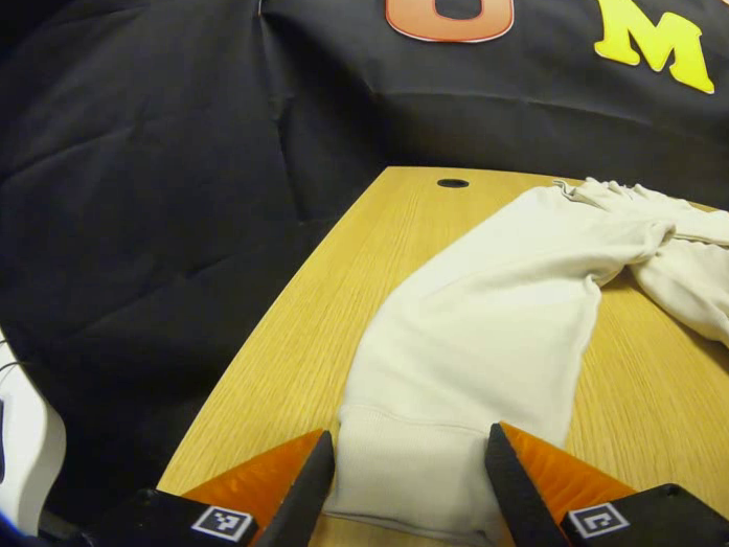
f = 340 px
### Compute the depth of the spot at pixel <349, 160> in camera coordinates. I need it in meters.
Depth: 0.673 meters.

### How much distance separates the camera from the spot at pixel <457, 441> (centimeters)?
Approximately 12.4 centimeters.

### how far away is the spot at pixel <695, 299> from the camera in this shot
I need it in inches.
It's about 6.2 inches away.

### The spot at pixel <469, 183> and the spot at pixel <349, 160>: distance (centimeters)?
Best guess: 28.5 centimeters.

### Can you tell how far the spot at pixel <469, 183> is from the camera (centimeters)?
That's 49.7 centimeters.

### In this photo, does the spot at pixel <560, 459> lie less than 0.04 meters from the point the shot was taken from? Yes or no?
no

